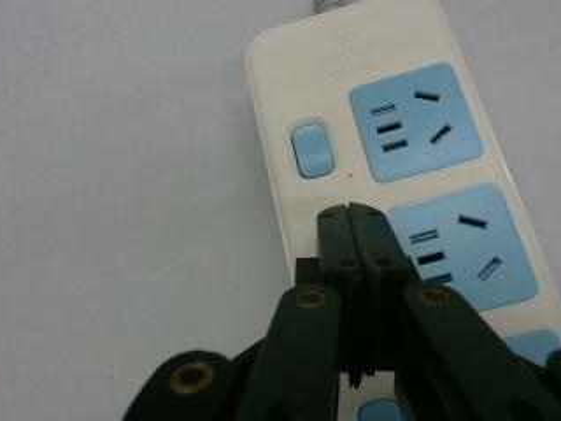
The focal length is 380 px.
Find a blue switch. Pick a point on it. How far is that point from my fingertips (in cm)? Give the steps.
Where the fingertips would meet: pixel (351, 232), depth ≈ 11.2 cm
Blue switch: pixel (311, 144), depth ≈ 12.1 cm
Ahead = object depth - fingertip depth = 12.1 - 11.2 = 0.9 cm
Right of the fingertips ≈ -1.2 cm
Down from the fingertips ≈ -2.7 cm
Distance = √(ahead² + right² + down²) = √(0.9² + (-1.2)² + (-2.7)²) = 3.1 cm
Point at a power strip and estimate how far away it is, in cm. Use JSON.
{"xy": [377, 135], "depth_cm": 11.8}
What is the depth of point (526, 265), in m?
0.10
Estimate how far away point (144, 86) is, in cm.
17.0
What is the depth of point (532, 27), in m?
0.15
